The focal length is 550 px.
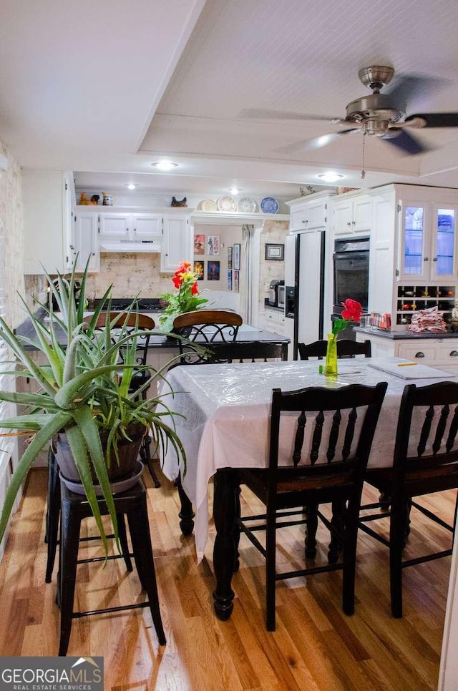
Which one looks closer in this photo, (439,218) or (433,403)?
(433,403)

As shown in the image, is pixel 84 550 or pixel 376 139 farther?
pixel 376 139

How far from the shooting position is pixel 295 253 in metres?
6.49

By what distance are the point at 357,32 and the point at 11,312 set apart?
248 cm

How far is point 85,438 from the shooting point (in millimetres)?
1559

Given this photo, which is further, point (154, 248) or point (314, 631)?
point (154, 248)

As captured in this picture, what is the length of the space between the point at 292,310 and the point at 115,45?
4854 millimetres

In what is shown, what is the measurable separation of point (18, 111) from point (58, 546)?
7.10 feet

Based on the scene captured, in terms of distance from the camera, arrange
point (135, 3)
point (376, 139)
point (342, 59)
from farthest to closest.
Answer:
point (376, 139)
point (342, 59)
point (135, 3)

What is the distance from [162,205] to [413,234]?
11.3 ft

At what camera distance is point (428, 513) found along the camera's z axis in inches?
101

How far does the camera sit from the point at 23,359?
169 cm

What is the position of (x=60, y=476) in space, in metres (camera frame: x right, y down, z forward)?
(-0.58, 0.45, 1.87)

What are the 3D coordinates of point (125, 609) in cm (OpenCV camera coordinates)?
(-37, 94, 194)

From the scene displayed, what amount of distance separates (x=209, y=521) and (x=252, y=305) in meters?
5.09

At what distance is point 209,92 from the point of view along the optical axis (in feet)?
10.2

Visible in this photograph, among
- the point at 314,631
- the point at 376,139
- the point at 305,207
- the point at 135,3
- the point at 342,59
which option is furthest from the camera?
the point at 305,207

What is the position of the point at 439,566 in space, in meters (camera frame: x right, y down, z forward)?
(0.99, 1.04, 2.57)

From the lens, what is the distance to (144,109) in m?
2.71

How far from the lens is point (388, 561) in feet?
8.50

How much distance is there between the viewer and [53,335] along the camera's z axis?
177 cm

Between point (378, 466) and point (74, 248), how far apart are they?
204 inches

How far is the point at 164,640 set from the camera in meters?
1.99
